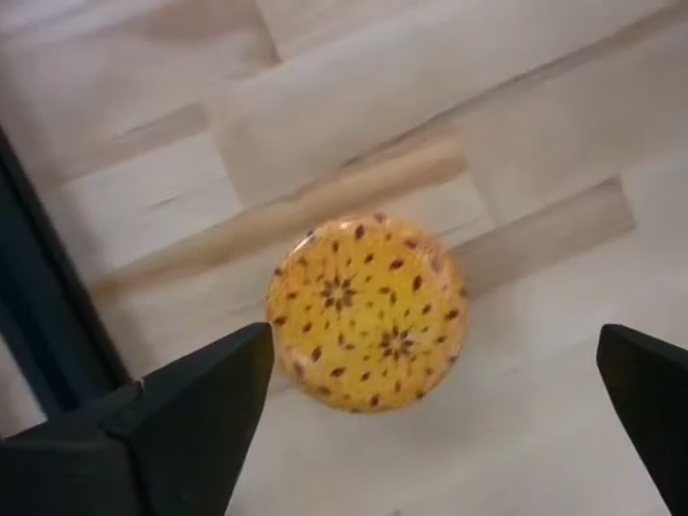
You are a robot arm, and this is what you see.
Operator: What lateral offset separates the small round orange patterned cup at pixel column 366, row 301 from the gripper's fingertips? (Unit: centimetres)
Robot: 1.9 centimetres left
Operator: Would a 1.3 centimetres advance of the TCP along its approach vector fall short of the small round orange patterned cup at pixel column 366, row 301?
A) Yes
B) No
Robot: A) Yes
